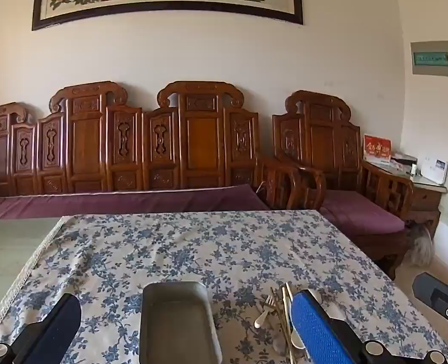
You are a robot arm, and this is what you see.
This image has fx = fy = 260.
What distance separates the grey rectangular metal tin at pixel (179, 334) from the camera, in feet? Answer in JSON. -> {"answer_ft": 1.3}
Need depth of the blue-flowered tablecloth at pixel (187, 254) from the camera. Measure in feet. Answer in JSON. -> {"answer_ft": 2.2}
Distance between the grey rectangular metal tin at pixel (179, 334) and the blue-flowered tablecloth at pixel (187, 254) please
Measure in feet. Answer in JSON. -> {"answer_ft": 0.9}
